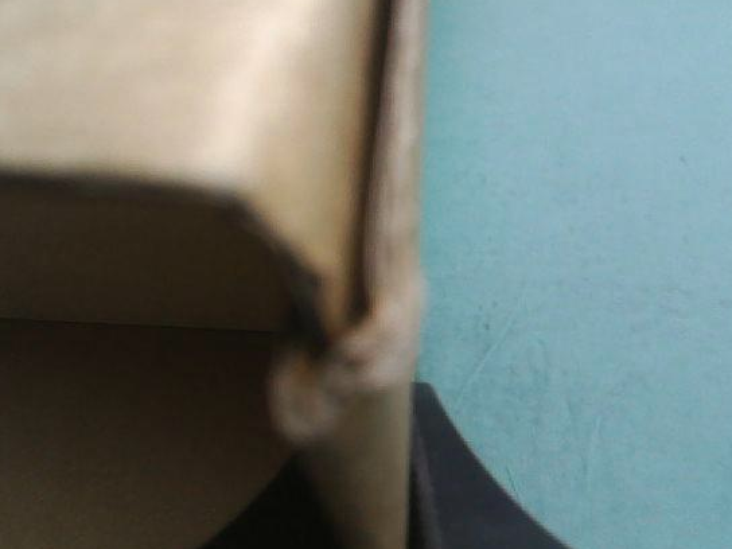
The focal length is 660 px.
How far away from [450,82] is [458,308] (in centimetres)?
12.6

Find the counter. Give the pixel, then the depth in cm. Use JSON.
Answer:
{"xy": [619, 233], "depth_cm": 26.7}

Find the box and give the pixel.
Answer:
(147,85)

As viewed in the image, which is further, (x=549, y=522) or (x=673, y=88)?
(x=673, y=88)

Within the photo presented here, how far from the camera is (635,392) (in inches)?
9.11

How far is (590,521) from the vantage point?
0.21 m

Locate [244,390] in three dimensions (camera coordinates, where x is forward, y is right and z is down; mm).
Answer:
(228, -41, 40)

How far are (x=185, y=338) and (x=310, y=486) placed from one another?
163 millimetres

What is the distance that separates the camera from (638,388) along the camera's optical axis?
9.14 inches

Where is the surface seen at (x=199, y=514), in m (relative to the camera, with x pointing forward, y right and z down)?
(0.213, -0.052, 0.075)

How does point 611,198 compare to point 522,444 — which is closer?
point 522,444

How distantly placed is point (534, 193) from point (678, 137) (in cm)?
7.1

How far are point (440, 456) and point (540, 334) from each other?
16.4 centimetres

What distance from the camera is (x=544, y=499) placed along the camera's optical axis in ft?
0.71

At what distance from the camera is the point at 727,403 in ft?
0.74

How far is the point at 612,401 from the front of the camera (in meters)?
0.23

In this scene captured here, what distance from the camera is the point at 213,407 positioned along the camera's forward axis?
22.6 cm

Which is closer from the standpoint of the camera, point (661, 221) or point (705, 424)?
point (705, 424)

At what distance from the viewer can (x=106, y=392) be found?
0.23 meters
